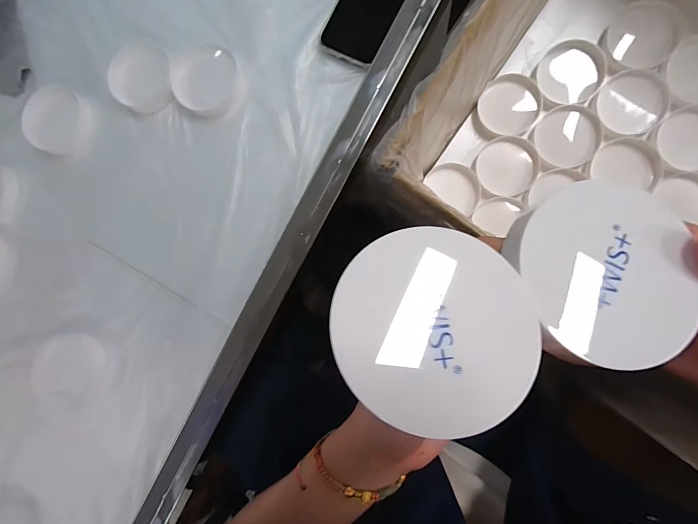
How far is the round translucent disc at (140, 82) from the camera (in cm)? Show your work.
Edges: (140, 41), (140, 113)
Actual size ≈ 8.2 cm
Size in pixels = 113 - 41 = 72 px
Focal length ≈ 350 px
Depth = focal length × actual size / size in pixels = 350 × 8.2 / 72 = 39.9 cm
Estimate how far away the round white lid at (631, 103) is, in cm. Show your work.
Edges: (594, 103), (668, 103)
Actual size ≈ 9.0 cm
Size in pixels = 668 - 594 = 74 px
Depth = focal length × actual size / size in pixels = 350 × 9.0 / 74 = 42.6 cm
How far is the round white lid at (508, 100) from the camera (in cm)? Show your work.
Edges: (476, 104), (541, 104)
Actual size ≈ 8.6 cm
Size in pixels = 541 - 476 = 65 px
Depth = focal length × actual size / size in pixels = 350 × 8.6 / 65 = 46.3 cm
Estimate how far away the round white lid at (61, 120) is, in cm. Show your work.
Edges: (21, 120), (92, 120)
Actual size ≈ 8.4 cm
Size in pixels = 92 - 21 = 71 px
Depth = focal length × actual size / size in pixels = 350 × 8.4 / 71 = 41.4 cm
